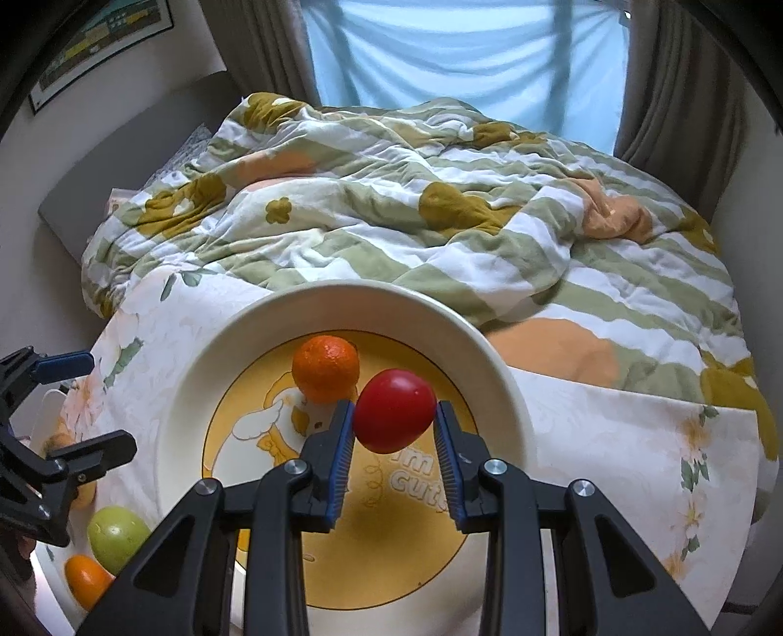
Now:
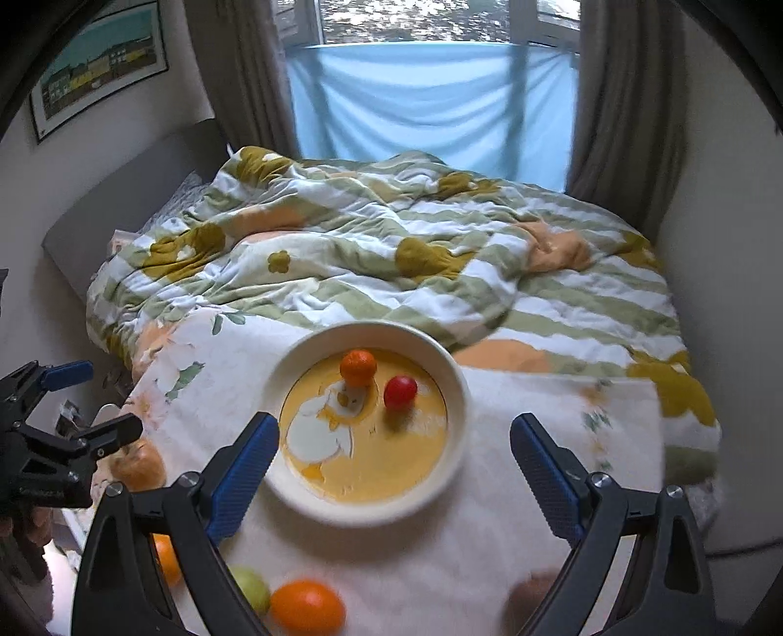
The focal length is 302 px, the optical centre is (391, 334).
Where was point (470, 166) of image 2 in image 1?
[509, 119]
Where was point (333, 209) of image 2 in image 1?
[349, 152]
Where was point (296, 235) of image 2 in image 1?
[302, 180]
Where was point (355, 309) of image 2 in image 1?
[364, 267]
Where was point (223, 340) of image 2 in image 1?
[170, 309]
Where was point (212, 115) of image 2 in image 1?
[223, 68]
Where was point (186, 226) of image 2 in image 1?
[187, 179]
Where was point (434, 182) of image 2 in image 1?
[469, 129]
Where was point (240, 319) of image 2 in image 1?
[195, 279]
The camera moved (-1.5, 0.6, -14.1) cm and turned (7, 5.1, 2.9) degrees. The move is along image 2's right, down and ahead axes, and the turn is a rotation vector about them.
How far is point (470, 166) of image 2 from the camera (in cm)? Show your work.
Same point in image 1: (509, 119)
Lens distortion: too large to triangulate
Depth by eye ≈ 119.4 cm
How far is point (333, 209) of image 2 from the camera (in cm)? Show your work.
Same point in image 1: (349, 152)
Lens distortion: too large to triangulate
Depth by eye ≈ 82.6 cm
